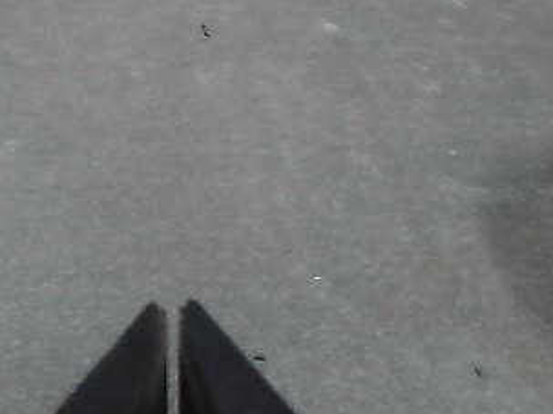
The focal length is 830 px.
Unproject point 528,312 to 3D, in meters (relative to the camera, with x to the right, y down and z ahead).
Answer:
(0.090, 0.037, 0.318)

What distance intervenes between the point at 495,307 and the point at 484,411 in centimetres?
5.0

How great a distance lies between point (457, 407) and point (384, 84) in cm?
20.7

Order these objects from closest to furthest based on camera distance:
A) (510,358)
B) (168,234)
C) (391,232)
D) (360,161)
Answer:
(510,358)
(168,234)
(391,232)
(360,161)

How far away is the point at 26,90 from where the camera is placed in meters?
0.392

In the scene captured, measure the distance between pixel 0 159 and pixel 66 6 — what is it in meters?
0.159

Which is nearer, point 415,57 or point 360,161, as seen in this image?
point 360,161

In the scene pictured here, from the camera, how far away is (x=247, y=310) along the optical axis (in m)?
0.298

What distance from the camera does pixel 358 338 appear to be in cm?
29.5

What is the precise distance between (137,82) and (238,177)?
0.090 metres

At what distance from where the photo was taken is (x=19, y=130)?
14.35 inches

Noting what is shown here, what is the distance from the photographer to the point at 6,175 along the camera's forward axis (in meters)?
0.337

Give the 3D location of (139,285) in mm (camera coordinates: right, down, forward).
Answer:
(-49, 29, 299)

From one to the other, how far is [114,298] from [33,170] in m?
0.083

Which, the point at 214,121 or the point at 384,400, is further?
the point at 214,121

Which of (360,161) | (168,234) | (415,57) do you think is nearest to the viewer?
(168,234)

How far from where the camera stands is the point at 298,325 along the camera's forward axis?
296 millimetres

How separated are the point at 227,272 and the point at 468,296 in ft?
0.291

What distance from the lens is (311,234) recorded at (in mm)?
336

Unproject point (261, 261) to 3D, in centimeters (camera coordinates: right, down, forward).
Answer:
(-0.6, 2.1, 31.9)

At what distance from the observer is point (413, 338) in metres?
0.300

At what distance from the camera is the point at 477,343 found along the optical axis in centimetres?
30.3

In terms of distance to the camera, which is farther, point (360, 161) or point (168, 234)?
point (360, 161)
